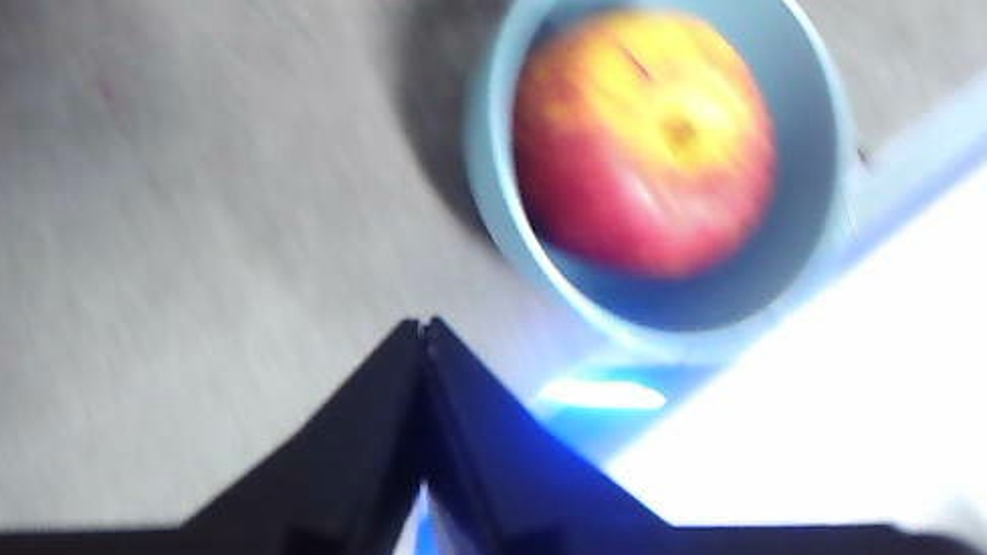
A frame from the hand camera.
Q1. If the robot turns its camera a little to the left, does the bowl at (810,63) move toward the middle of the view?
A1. No

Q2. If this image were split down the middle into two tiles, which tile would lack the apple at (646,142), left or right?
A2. Left

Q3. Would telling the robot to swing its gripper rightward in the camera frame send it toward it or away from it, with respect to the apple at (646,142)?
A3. Toward it

